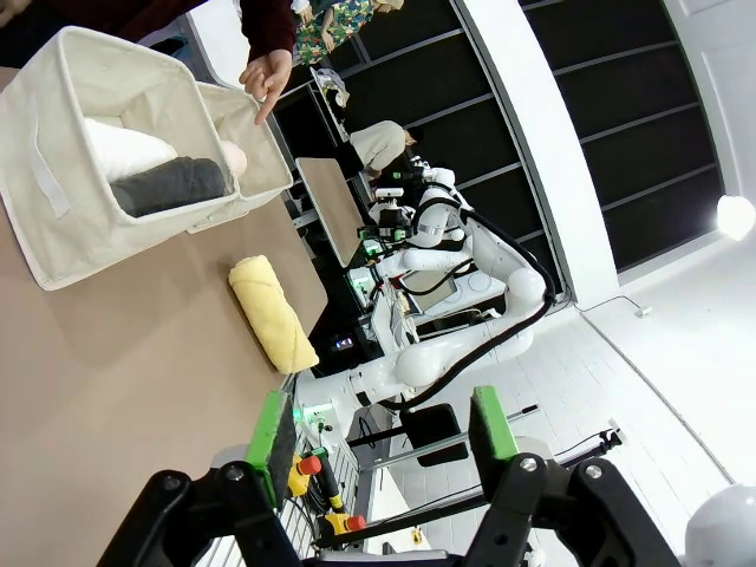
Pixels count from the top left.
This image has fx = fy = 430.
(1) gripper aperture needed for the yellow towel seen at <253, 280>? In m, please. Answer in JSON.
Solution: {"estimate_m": 0.074}
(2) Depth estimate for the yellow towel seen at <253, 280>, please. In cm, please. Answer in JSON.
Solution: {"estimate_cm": 69.4}
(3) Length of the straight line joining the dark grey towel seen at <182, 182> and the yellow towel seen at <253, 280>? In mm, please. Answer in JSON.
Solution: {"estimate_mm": 259}
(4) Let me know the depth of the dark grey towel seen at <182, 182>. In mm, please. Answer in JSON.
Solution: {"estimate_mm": 462}
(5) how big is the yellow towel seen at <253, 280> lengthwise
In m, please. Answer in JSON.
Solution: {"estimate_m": 0.214}
